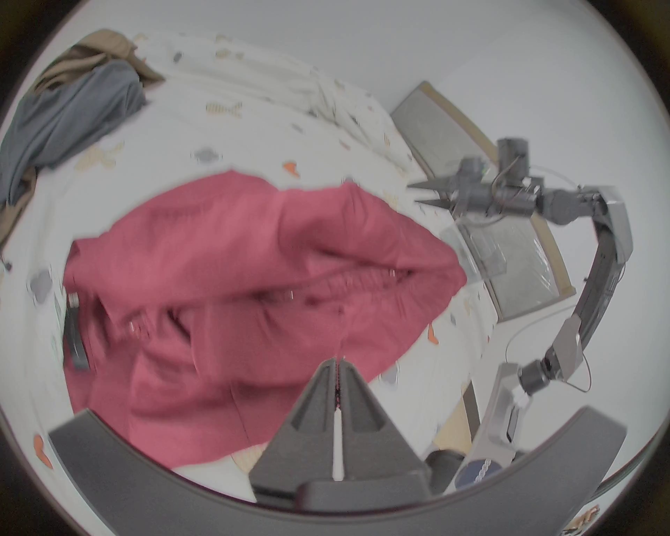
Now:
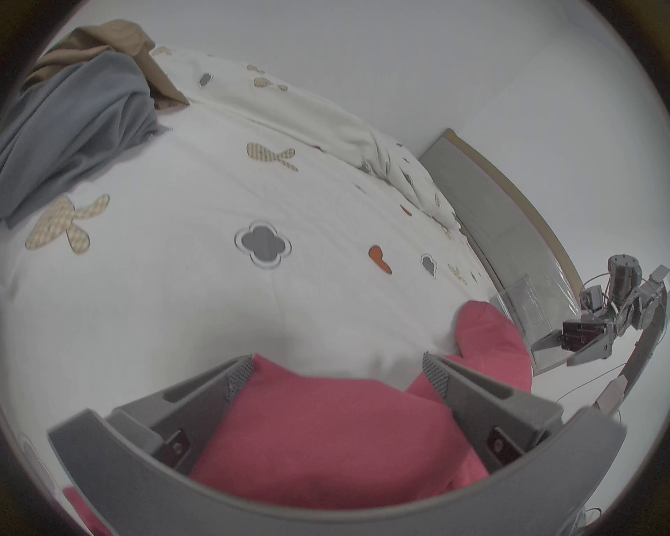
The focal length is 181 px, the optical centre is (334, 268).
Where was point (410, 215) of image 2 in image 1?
[349, 148]
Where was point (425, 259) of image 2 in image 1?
[348, 178]
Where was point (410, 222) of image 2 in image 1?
[344, 153]
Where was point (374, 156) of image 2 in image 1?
[320, 102]
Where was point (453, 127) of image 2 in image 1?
[430, 80]
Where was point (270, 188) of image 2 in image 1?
[217, 129]
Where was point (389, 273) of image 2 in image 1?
[298, 177]
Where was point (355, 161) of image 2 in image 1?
[303, 107]
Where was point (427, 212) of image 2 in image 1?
[377, 150]
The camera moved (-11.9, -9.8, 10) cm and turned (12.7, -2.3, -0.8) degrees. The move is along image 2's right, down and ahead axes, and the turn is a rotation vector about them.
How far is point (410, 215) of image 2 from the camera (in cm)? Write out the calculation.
Match in image 1: (349, 148)
Lens distortion: too large to triangulate
Depth ≈ 41.3 cm
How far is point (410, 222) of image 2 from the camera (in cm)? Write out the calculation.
Match in image 1: (344, 153)
Lens distortion: too large to triangulate
Depth ≈ 37.8 cm
